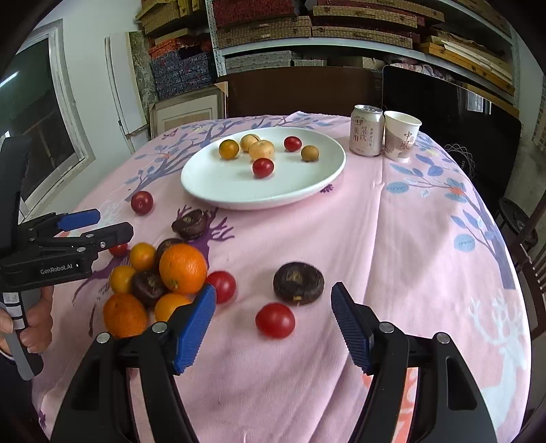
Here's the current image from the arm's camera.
Let me know the depth of the spot at pixel (x=387, y=197). Answer in cm. No need to be exact. It's about 25 cm away.
What is the Euclidean distance between the spot at pixel (x=387, y=197) and the cherry tomato seen at (x=275, y=320)? Answer in cm. No need to be exact. Roughly 22 cm in a straight line.
camera to the spot at pixel (x=314, y=94) longer than camera to the cherry tomato seen at (x=275, y=320)? yes
